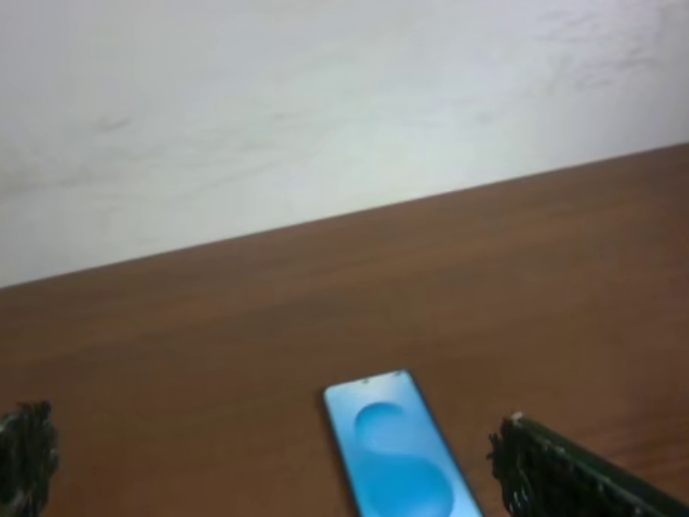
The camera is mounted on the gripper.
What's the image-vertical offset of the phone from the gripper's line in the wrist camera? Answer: 20.4 centimetres down
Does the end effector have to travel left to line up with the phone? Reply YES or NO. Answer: NO
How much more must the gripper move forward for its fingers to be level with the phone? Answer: around 15.7 centimetres
